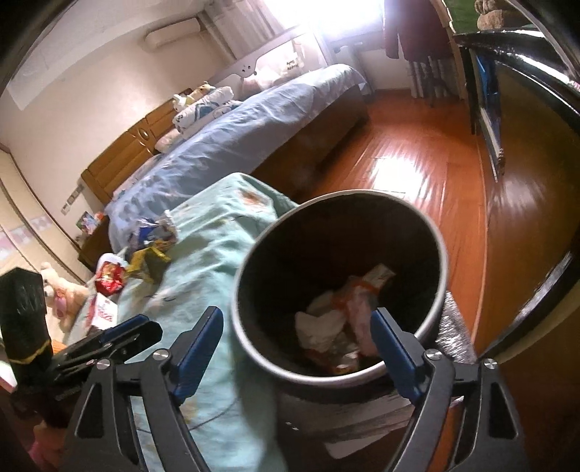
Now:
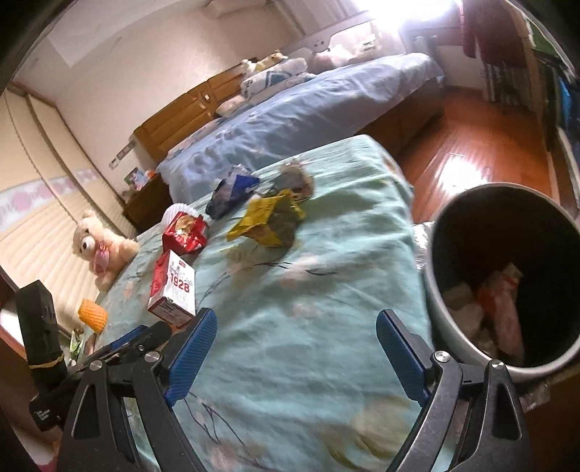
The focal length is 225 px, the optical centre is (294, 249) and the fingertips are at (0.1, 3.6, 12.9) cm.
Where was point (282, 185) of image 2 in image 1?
[159, 235]
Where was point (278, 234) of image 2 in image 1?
[150, 275]
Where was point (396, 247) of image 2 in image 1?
[206, 276]
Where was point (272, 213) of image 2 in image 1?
[143, 261]
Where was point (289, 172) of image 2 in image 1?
[162, 224]
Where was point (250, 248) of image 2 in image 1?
[144, 286]
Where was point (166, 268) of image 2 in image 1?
[95, 306]
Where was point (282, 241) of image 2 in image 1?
[154, 279]
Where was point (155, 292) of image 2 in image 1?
[89, 324]
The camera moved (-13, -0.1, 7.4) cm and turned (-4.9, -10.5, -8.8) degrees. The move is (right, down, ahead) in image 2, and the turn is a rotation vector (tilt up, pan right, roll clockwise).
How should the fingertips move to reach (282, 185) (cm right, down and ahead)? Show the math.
In image 1: (159, 235)
Lens distortion: too large to triangulate
Depth by eye ≈ 25.0 cm
Right of the camera ≈ -1.3 cm
Down from the camera ≈ -7.4 cm
Offset = (right, down, depth) − fingertips = (-1.3, -7.4, 25.0) − (0.1, 3.6, 12.9) = (-1.4, -11.0, 12.1) cm
Is that point where the fingertips would close? no
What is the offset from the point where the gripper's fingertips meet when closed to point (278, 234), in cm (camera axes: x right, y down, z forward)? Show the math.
In image 1: (150, 275)
Lens distortion: too large to triangulate
Depth by eye ≈ 21.3 cm
Right of the camera = (x − centre x) × depth / focal length = (278 − 294) × 21.3 / 225 = -1.5 cm
Down from the camera = (y − centre y) × depth / focal length = (234 − 249) × 21.3 / 225 = -1.4 cm
Offset = (right, down, depth) − fingertips = (-1.5, -1.4, 21.3) − (0.1, 3.6, 12.9) = (-1.6, -5.0, 8.4) cm
Is that point where the fingertips would close? no
